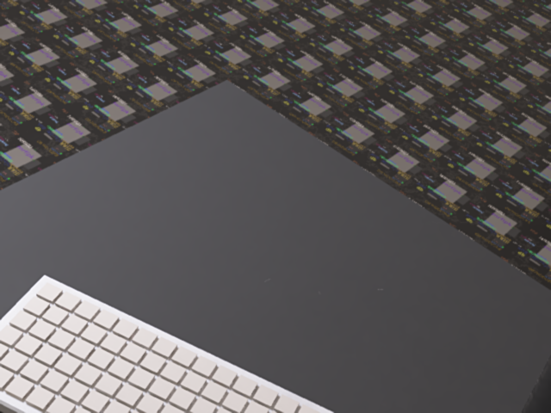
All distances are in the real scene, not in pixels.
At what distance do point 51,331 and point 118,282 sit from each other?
0.307 ft

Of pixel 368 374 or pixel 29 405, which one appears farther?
pixel 368 374

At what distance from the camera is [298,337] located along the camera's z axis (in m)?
0.821

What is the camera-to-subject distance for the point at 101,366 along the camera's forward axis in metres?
0.740

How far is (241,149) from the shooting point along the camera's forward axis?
101.2cm

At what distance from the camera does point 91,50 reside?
260.9 cm

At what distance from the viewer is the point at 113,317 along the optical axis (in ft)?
2.560

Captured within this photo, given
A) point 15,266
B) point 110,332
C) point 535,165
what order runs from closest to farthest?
point 110,332 → point 15,266 → point 535,165

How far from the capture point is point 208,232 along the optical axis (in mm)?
903

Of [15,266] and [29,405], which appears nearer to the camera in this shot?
[29,405]

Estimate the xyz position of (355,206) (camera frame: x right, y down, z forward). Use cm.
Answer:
(8.5, 0.0, 97.2)

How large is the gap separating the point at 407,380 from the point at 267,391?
0.136 metres

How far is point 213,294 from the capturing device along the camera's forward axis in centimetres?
84.3

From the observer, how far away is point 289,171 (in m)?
0.997

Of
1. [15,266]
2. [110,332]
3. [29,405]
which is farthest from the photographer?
[15,266]

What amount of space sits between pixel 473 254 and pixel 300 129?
0.825 ft

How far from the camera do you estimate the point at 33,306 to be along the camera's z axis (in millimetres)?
774

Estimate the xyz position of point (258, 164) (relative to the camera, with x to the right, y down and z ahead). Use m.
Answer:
(-0.018, -0.046, 0.997)

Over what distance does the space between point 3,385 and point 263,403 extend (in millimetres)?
206

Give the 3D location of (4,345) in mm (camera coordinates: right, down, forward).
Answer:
(-221, 113, 743)

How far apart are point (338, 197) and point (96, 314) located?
0.312 m

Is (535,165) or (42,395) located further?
(535,165)

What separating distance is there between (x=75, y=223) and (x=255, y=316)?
20.0cm
